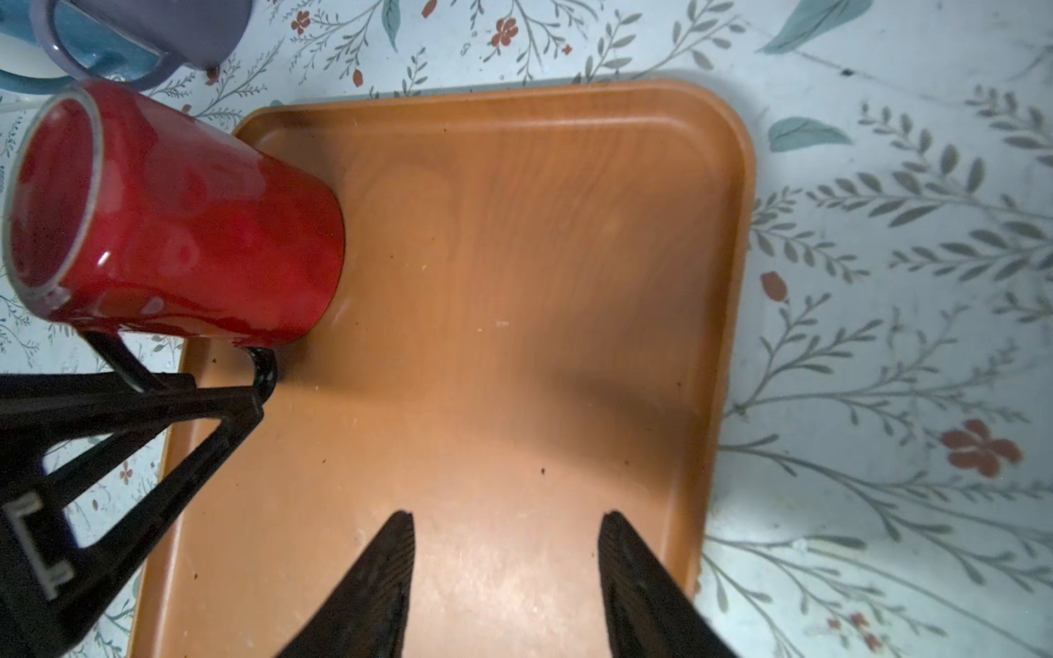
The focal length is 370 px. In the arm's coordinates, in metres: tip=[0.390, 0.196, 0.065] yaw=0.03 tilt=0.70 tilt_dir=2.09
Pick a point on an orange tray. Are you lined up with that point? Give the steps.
Orange tray: at (514, 286)
Going straight down, the gripper lands at: (552, 481)
Offset right in the picture ~ -0.014 m
Offset up in the picture ~ 0.070 m
Picture right, in the arm's axes = (cos(yaw), sin(yaw)) = (cos(0.03), sin(0.03)) = (1.000, 0.030)
Picture up, in the arm's axes = (-sin(yaw), cos(yaw)) = (-0.030, 1.000)
Move = offset right * picture right + offset up * picture up = -0.014 * (1.000, 0.030) + 0.070 * (-0.030, 1.000) = (-0.016, 0.070) m
Target = tip + move = (0.390, 0.196) + (-0.016, 0.070) = (0.374, 0.266) m
Length of the move = sqrt((-0.016)**2 + 0.070**2) = 0.072 m
Lined up (within 0.02 m)? 0.072 >= 0.02, so no
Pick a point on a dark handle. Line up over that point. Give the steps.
Dark handle: at (264, 371)
Going straight down, the gripper lands at: (552, 481)
Offset right in the picture ~ -0.146 m
Offset up in the picture ~ 0.039 m
Picture right, in the arm's axes = (cos(yaw), sin(yaw)) = (cos(0.03), sin(0.03)) = (1.000, 0.030)
Picture up, in the arm's axes = (-sin(yaw), cos(yaw)) = (-0.030, 1.000)
Move = offset right * picture right + offset up * picture up = -0.146 * (1.000, 0.030) + 0.039 * (-0.030, 1.000) = (-0.147, 0.035) m
Target = tip + move = (0.390, 0.196) + (-0.147, 0.035) = (0.243, 0.231) m
Length of the move = sqrt((-0.147)**2 + 0.035**2) = 0.151 m
Lined up before moving (within 0.02 m)? 0.151 >= 0.02, so no
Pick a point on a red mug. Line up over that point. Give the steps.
Red mug: at (171, 217)
Going straight down, the gripper lands at: (552, 481)
Offset right in the picture ~ -0.108 m
Offset up in the picture ~ 0.085 m
Picture right, in the arm's axes = (cos(yaw), sin(yaw)) = (cos(0.03), sin(0.03)) = (1.000, 0.030)
Picture up, in the arm's axes = (-sin(yaw), cos(yaw)) = (-0.030, 1.000)
Move = offset right * picture right + offset up * picture up = -0.108 * (1.000, 0.030) + 0.085 * (-0.030, 1.000) = (-0.111, 0.082) m
Target = tip + move = (0.390, 0.196) + (-0.111, 0.082) = (0.279, 0.278) m
Length of the move = sqrt((-0.111)**2 + 0.082**2) = 0.138 m
Lined up before moving (within 0.02 m)? 0.138 >= 0.02, so no
